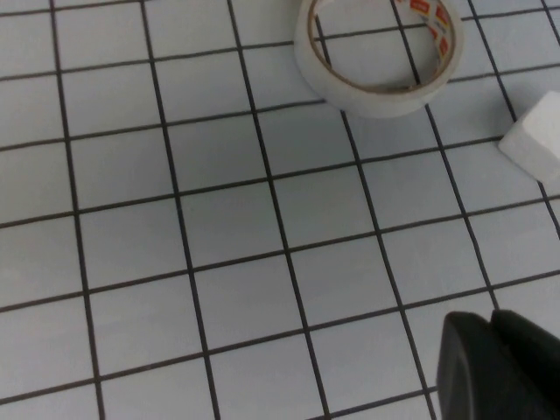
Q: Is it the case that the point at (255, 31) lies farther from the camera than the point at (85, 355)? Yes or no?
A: Yes.
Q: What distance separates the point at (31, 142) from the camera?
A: Close to 27.9 cm.
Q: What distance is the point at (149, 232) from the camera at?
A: 26.9 cm or so.
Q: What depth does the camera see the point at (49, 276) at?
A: It's about 25.7 cm away.
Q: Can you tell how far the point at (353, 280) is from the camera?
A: Its depth is about 27.4 cm.
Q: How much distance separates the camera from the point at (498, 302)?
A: Depth: 28.0 cm.
